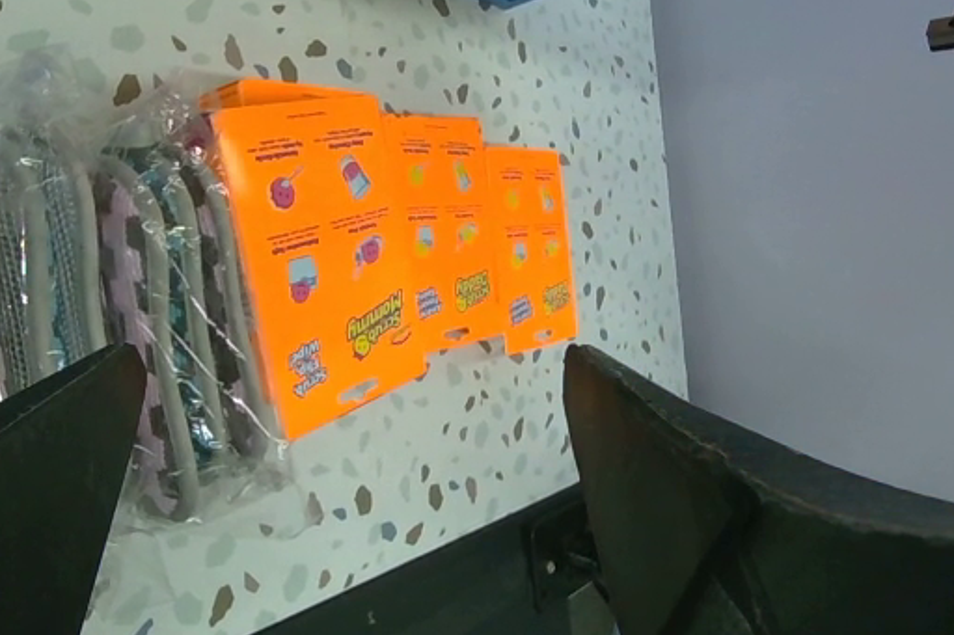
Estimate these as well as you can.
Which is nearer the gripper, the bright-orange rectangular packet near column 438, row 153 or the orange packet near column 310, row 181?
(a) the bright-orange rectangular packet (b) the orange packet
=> (b) the orange packet
